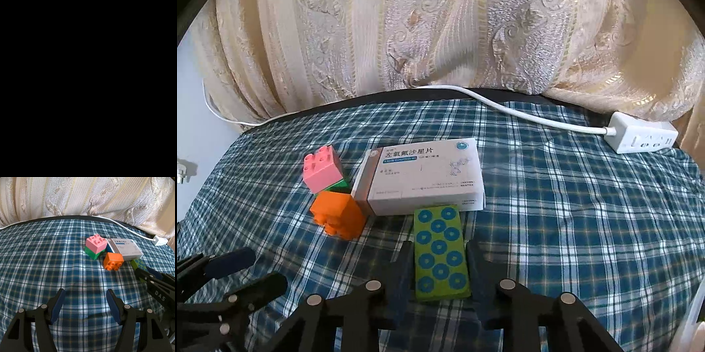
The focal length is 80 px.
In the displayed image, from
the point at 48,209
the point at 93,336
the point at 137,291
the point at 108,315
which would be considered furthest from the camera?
the point at 48,209

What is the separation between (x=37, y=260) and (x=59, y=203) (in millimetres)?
247

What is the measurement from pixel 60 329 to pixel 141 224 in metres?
0.440

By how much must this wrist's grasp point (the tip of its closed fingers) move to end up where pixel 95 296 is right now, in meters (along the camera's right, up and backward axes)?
(0.017, -0.012, -0.002)

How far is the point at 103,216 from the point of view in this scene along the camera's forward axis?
0.313 metres

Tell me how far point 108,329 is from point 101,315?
2.7 cm

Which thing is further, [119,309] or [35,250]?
[35,250]

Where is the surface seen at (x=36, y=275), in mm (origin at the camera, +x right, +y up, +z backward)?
(-98, -20, -137)

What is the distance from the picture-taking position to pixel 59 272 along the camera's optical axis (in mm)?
147

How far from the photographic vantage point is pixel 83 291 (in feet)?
0.435

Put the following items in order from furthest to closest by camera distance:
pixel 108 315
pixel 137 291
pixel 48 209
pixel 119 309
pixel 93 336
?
pixel 48 209, pixel 137 291, pixel 108 315, pixel 93 336, pixel 119 309

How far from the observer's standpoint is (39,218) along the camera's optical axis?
11.01 inches

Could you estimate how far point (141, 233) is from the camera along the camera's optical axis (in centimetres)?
31.2

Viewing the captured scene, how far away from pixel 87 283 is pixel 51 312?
0.087 m

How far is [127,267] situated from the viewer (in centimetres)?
17.7

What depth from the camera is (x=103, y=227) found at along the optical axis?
269 millimetres

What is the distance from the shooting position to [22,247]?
0.173 metres

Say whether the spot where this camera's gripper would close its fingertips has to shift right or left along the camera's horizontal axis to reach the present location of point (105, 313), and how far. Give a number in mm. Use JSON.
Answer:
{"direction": "right", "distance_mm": 34}

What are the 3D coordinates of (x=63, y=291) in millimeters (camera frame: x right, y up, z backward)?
(-33, -37, -107)

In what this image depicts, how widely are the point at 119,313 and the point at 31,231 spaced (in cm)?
30.6

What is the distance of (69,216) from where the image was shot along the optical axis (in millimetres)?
290

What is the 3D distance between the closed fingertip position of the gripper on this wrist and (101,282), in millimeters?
36

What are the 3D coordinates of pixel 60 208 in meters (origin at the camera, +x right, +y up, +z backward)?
(-0.108, 0.230, -0.268)

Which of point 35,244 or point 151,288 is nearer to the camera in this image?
point 151,288

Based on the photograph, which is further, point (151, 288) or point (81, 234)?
point (81, 234)

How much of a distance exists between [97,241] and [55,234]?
0.130 metres

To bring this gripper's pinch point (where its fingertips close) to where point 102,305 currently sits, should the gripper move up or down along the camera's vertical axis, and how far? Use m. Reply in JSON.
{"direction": "down", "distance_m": 0.026}
